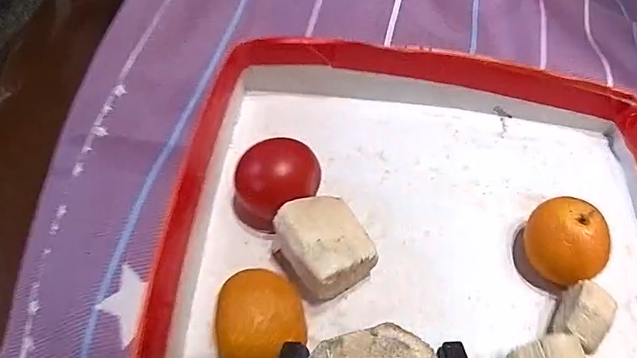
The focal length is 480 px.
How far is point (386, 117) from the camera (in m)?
0.216
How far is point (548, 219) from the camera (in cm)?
16.8
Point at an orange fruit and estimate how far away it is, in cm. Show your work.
Location: (261, 313)
Edge pixels: (214, 332), (305, 320)
Size in pixels = sqrt((305 - 214)^2 + (332 - 320)^2) = 92 px
Physical size ≈ 2.8 cm
Depth = focal length * physical size / size in pixels = 480 * 2.8 / 92 = 14.6 cm
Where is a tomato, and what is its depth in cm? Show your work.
Location: (279, 170)
Edge pixels: (238, 205), (309, 149)
Size in pixels = sqrt((309 - 238)^2 + (205 - 149)^2) = 90 px
Physical size ≈ 3.3 cm
Depth = focal length * physical size / size in pixels = 480 * 3.3 / 90 = 17.6 cm
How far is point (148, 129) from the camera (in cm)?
19.9
